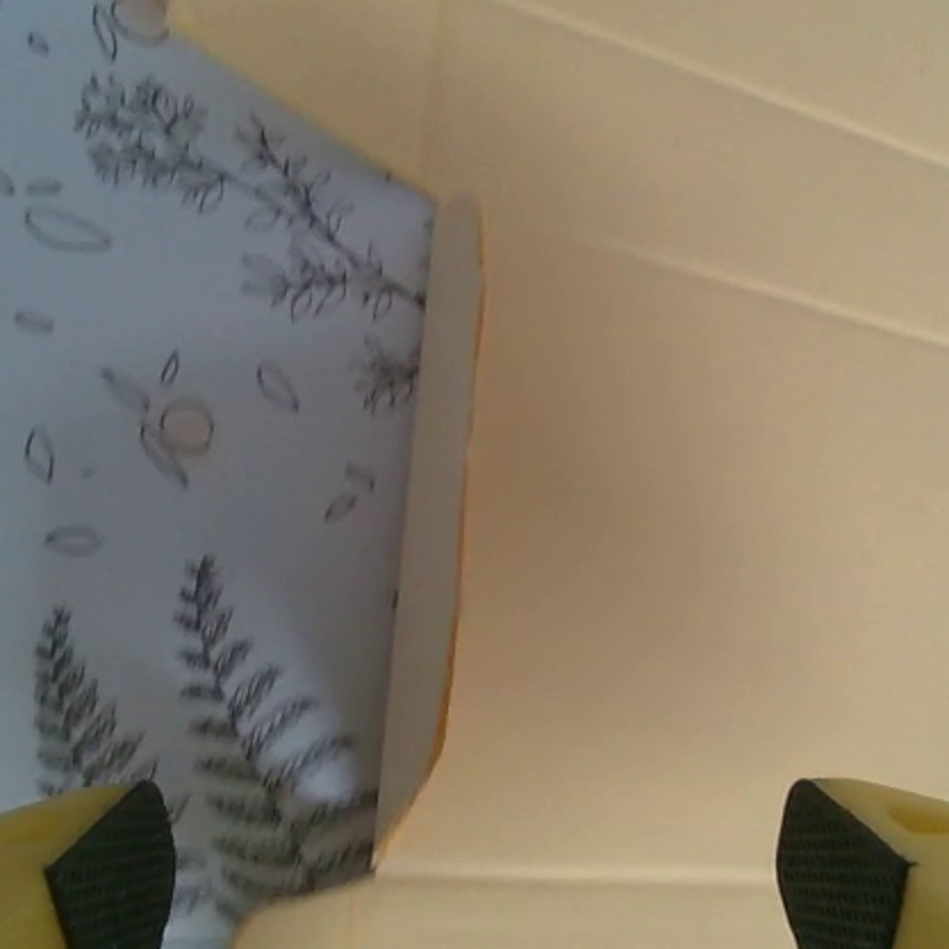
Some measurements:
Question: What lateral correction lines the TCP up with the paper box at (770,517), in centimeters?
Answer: 5.1 cm right

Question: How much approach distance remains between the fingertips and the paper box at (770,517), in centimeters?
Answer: 6.8 cm

